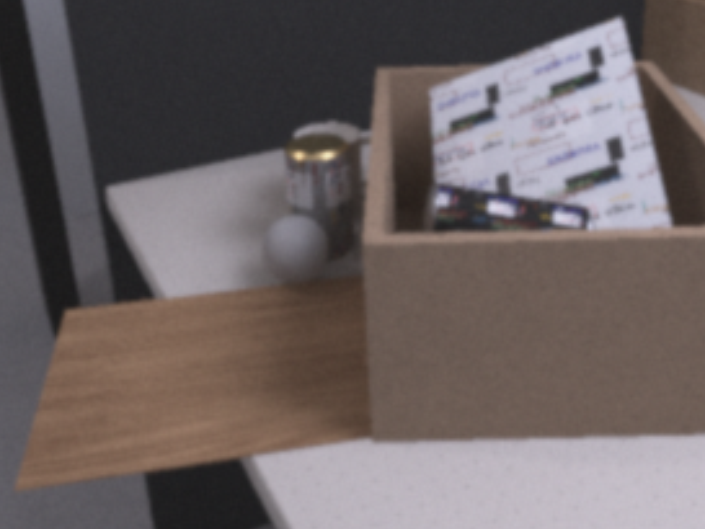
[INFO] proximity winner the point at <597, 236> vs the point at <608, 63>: The point at <597, 236>.
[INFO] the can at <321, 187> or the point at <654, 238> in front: The point at <654, 238>.
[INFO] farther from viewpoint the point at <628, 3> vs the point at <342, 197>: The point at <628, 3>.
